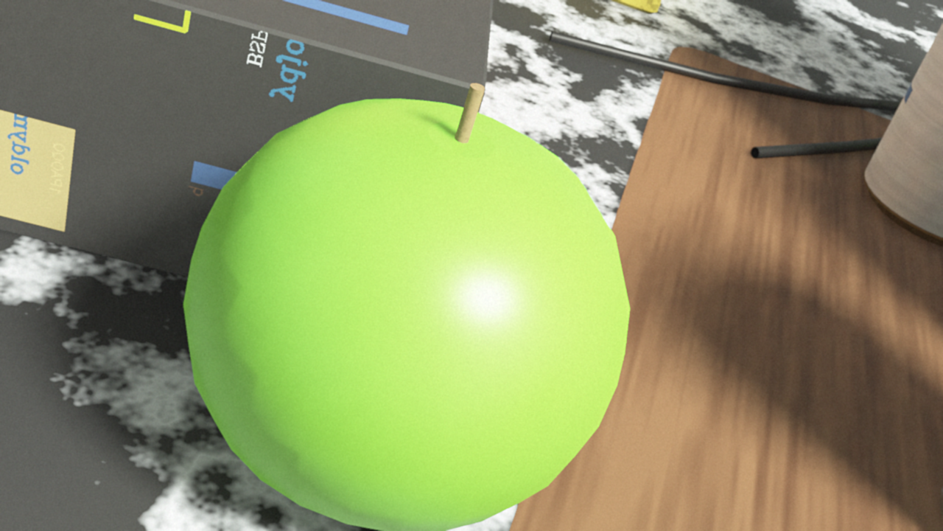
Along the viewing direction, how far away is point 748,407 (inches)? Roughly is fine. 12
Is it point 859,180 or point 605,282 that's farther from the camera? point 859,180
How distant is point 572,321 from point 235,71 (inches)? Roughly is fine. 4
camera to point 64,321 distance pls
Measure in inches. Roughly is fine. 10
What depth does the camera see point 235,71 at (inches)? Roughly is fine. 10
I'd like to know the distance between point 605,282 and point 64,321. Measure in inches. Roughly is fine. 5
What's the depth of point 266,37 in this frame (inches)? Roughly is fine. 10
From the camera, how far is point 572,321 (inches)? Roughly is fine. 8
